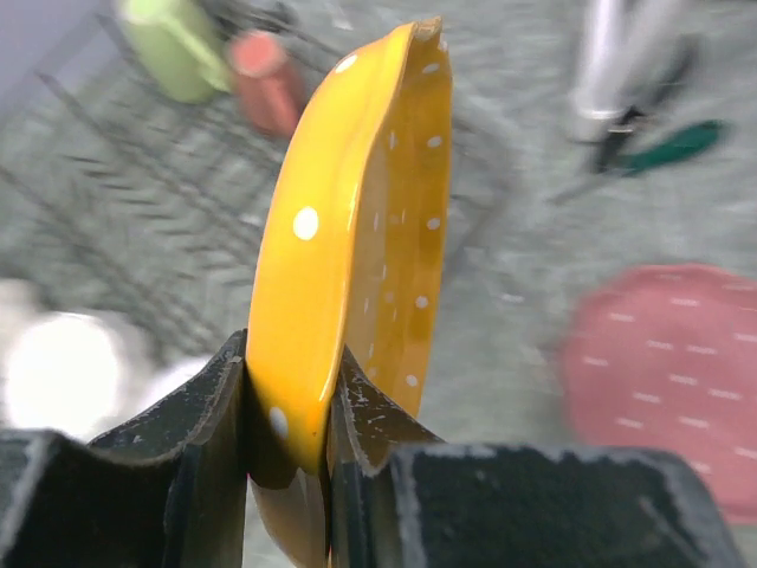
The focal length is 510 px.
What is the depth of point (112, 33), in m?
0.574
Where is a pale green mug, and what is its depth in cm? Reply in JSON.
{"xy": [175, 42], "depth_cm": 48.0}
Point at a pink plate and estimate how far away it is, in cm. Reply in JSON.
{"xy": [691, 346], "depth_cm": 40.6}
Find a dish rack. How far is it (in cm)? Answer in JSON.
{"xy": [96, 198], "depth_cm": 54.7}
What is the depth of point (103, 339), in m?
0.431
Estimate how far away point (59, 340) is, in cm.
43.7
